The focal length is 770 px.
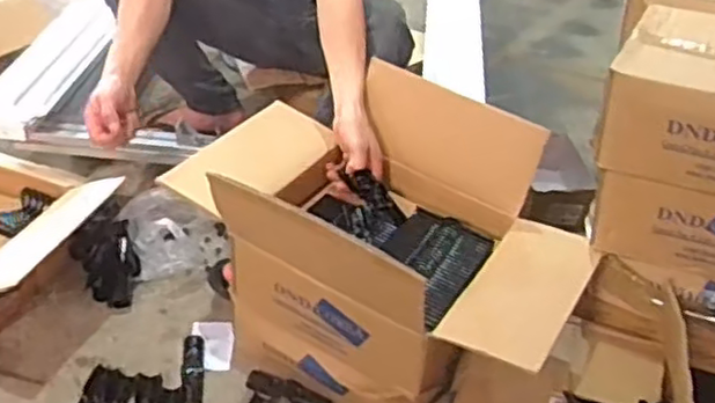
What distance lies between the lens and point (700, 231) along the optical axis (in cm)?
94.9

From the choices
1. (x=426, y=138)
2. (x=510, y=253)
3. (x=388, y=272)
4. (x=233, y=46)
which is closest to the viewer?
(x=388, y=272)

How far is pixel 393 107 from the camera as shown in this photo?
1187 millimetres

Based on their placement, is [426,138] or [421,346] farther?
[426,138]

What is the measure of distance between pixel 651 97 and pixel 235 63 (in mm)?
1045

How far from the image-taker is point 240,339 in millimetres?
1178

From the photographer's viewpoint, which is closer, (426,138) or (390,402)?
(390,402)

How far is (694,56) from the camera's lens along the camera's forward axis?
91.4cm

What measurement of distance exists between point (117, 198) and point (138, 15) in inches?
13.54

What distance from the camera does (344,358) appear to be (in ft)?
3.447

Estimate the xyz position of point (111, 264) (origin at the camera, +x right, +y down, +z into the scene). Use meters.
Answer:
(-0.393, 0.101, 1.305)

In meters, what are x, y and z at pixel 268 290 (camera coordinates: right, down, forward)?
(-0.117, 0.120, 1.079)

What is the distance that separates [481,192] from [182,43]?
27.92 inches

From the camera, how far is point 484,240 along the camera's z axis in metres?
1.108

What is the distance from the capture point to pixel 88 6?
1.514m

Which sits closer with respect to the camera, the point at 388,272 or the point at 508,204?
the point at 388,272

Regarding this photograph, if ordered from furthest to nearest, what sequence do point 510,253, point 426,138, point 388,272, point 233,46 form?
point 233,46, point 426,138, point 510,253, point 388,272

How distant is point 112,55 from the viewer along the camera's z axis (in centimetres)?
131.9

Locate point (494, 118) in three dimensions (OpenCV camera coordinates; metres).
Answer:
(0.204, -0.122, 1.113)

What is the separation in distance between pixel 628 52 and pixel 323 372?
1.961ft

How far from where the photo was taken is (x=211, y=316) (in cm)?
128.6

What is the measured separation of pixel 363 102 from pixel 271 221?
31.5cm

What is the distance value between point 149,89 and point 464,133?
90.7cm
